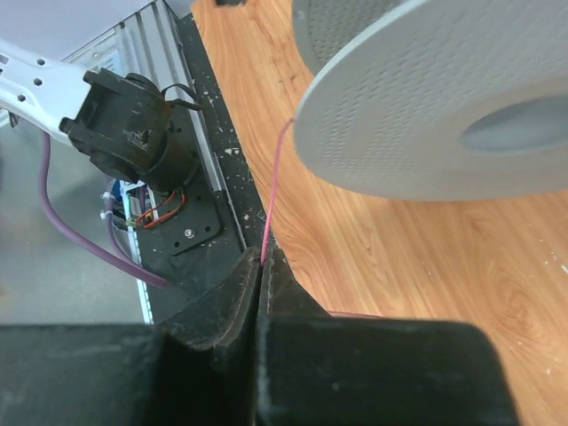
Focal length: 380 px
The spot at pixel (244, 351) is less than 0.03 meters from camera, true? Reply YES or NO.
NO.
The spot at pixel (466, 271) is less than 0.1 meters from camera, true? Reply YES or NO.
NO.
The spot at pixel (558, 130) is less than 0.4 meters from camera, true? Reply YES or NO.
YES.
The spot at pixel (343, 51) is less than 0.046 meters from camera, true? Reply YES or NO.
NO.
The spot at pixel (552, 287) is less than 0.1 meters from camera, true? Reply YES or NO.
NO.
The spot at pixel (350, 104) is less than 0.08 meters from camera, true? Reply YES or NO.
NO.
